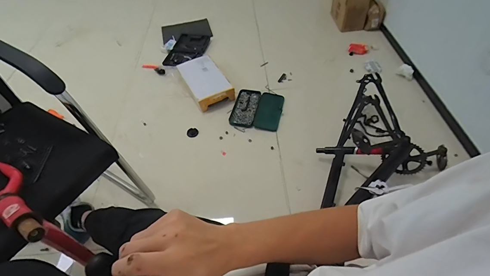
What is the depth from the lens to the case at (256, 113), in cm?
143.6
